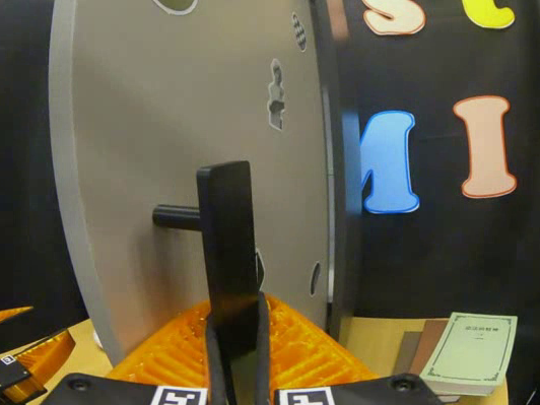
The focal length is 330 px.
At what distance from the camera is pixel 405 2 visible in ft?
2.290

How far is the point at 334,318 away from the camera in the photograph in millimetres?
455

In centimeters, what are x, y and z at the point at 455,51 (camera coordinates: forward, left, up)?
(67.8, -52.3, 44.0)

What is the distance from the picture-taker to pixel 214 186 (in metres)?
0.103

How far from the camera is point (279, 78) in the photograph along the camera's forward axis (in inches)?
9.56

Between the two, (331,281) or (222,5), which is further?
(331,281)

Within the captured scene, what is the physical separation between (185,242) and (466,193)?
0.818 m

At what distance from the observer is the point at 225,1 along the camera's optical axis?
157 millimetres

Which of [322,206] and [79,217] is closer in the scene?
[79,217]

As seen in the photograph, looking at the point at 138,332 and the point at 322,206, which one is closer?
the point at 138,332

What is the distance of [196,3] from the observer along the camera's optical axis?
130 mm

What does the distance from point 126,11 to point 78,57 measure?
0.110 feet

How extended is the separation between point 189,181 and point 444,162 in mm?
791

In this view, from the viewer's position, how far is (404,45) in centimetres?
72.9

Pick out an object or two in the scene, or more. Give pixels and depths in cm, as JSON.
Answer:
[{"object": "green booklet", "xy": [472, 352], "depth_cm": 47.1}]

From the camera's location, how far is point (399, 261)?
82.8 cm

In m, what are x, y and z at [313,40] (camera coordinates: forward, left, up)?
(0.356, -0.060, 0.231)

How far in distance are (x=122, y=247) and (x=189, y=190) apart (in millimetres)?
46
